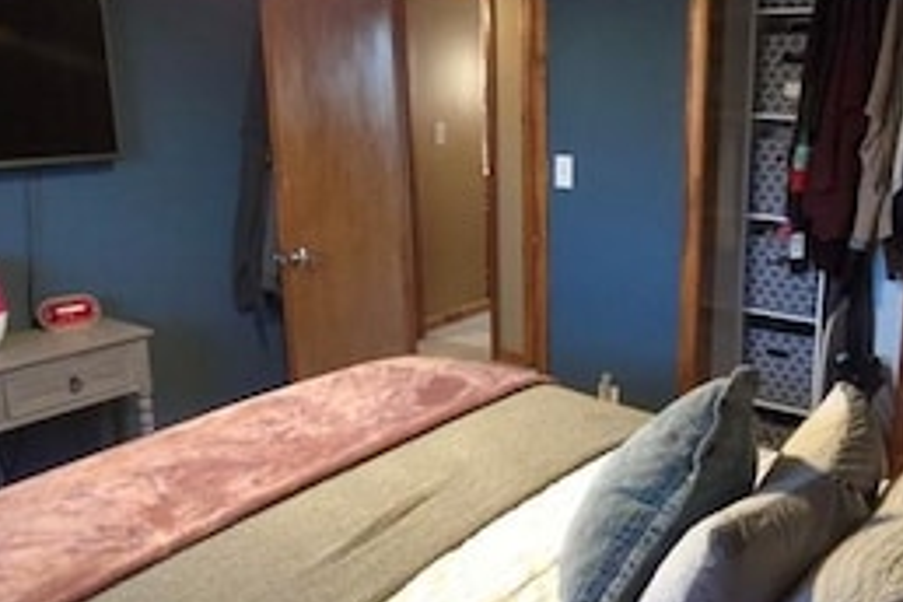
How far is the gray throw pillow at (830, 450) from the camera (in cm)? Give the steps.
Edge pixels: (763, 474), (886, 473)
Physical span ≈ 17.2 cm
Span in pixels = sqrt((886 - 763)^2 + (474 - 473)^2) = 123 px
Focal length ≈ 870 px
Depth = focal length * physical span / span in pixels = 870 * 17.2 / 123 = 121.7 cm
